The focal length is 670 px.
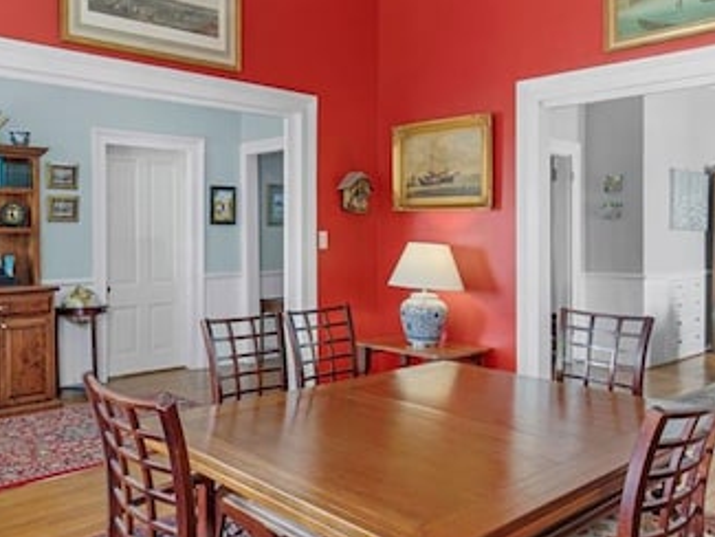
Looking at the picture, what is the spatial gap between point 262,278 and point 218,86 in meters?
3.16

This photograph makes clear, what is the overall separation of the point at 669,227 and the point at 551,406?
17.8ft

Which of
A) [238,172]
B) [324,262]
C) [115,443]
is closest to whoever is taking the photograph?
[115,443]

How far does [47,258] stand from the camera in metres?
5.20

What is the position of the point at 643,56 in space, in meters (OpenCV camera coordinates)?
(1.43, -1.09, 3.68)

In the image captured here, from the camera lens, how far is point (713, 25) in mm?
3456

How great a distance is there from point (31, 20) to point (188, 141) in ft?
10.1

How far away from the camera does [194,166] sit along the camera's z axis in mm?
6191

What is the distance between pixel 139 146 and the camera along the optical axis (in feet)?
19.0

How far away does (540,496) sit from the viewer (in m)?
1.49

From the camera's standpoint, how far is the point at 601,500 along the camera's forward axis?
163cm

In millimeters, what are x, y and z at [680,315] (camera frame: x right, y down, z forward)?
(3156, 462, 7280)

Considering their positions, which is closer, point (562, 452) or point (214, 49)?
point (562, 452)

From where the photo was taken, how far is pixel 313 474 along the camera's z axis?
1.56m

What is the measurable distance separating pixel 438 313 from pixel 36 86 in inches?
142

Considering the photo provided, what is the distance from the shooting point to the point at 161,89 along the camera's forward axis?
355 centimetres

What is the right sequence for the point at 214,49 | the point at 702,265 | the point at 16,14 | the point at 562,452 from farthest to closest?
the point at 702,265 → the point at 214,49 → the point at 16,14 → the point at 562,452

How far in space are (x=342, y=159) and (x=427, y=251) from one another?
3.05ft

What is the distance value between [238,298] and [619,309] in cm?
368

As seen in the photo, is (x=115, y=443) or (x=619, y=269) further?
(x=619, y=269)

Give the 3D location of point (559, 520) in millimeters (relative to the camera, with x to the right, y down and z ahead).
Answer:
(410, 525, 1498)

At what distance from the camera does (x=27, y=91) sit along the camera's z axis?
5.03 m

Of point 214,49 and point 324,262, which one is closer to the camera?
point 214,49
